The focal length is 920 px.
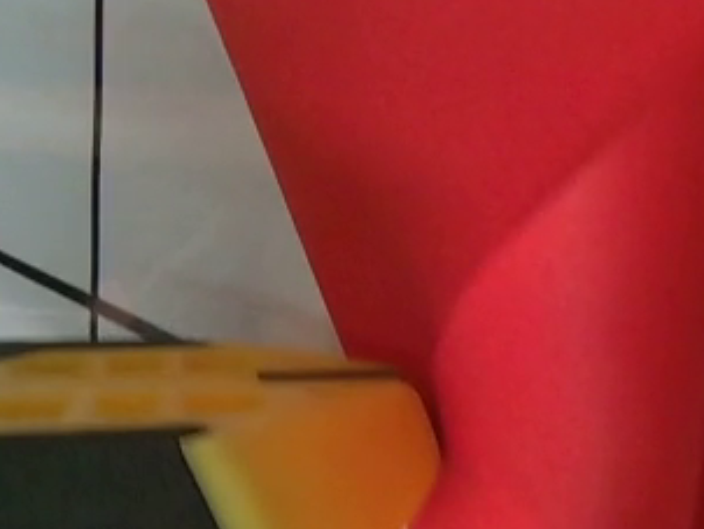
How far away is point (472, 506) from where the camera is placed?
12.8cm

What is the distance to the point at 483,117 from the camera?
0.126 meters

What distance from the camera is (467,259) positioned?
12.8 centimetres

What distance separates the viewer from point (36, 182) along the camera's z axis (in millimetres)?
241

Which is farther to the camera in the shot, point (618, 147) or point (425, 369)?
point (425, 369)

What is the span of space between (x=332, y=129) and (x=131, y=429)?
0.196 feet

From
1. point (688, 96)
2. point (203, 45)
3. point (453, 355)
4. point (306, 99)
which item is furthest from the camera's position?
point (203, 45)

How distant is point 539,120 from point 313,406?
47 millimetres

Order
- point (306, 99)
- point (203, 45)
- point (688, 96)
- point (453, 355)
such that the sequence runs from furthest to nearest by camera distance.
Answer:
point (203, 45)
point (306, 99)
point (453, 355)
point (688, 96)

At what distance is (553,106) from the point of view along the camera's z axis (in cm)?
11.6

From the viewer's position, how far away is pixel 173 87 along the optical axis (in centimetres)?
18.9

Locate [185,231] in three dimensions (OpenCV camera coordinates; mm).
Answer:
(-32, -6, 189)

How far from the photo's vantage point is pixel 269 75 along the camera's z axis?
15.8cm

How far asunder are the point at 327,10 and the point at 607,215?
0.203 ft

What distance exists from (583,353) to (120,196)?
129mm

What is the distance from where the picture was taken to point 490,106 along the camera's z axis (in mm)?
125

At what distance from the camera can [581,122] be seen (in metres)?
0.112

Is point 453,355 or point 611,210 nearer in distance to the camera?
point 611,210

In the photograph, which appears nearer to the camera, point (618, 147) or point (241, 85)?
point (618, 147)

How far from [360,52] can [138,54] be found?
7.1 centimetres

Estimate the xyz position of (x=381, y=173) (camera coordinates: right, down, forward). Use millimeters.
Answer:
(5, -13, 141)

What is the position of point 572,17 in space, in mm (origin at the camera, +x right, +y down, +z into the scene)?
(27, -30, 114)

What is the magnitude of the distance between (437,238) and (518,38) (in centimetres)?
3.0
